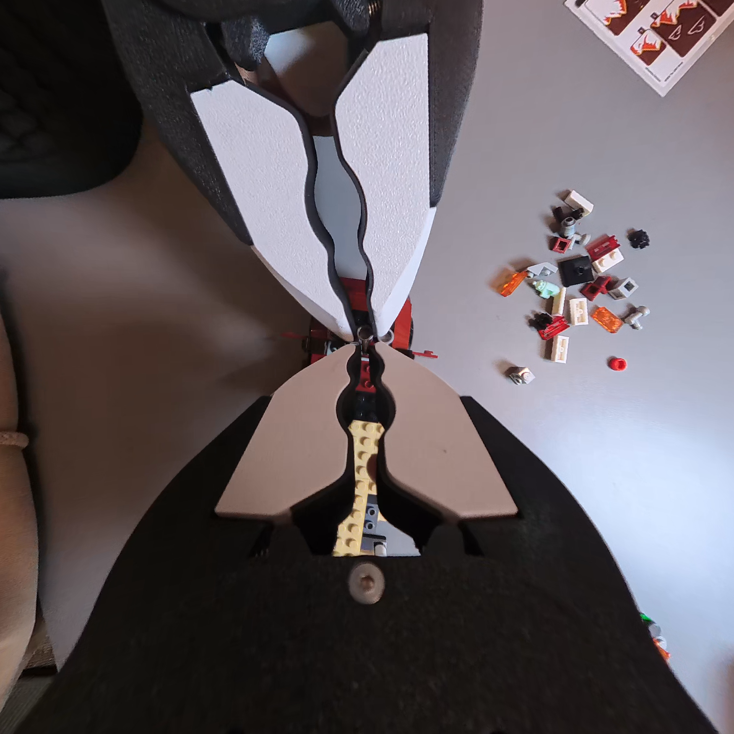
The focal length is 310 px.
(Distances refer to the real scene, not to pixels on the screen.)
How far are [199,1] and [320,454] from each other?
0.110m

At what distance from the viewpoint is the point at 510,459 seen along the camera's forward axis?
0.075 m

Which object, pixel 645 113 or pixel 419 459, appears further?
pixel 645 113

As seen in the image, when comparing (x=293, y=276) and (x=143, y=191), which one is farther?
(x=143, y=191)

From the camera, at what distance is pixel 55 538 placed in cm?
18.8

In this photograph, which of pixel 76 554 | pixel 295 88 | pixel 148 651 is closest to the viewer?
pixel 148 651

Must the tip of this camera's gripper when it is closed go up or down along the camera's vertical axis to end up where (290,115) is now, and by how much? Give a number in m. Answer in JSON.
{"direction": "up", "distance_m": 0.063}

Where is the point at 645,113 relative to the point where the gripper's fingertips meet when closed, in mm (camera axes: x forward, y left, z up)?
(47, -173, 149)

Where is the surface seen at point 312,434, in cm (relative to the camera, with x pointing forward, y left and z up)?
(8.2, 1.5, -1.8)

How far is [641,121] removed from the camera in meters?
0.191

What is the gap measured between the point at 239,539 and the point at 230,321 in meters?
0.156

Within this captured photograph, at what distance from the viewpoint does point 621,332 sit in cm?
19.2

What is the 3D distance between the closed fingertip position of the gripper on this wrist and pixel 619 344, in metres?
0.165

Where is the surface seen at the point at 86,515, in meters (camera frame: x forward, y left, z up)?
(0.188, 0.171, -0.091)

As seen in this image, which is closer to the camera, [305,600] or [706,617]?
[305,600]

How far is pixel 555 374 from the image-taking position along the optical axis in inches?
7.54

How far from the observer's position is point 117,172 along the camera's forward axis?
0.186 metres

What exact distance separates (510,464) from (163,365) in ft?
0.649

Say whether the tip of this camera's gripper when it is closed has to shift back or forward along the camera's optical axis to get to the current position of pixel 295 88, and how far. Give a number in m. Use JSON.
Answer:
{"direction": "back", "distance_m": 0.036}

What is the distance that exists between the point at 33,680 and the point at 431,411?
1.440 feet

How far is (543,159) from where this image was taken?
0.191m

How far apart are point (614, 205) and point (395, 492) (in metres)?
0.230

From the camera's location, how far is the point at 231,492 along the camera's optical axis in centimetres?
6.8

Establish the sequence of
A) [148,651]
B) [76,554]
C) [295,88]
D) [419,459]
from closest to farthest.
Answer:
[148,651]
[419,459]
[295,88]
[76,554]

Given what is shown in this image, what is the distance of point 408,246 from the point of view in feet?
0.355

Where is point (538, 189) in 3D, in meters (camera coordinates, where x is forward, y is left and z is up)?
(0.191, -0.106, 0.110)

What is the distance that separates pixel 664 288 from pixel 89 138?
1.148ft
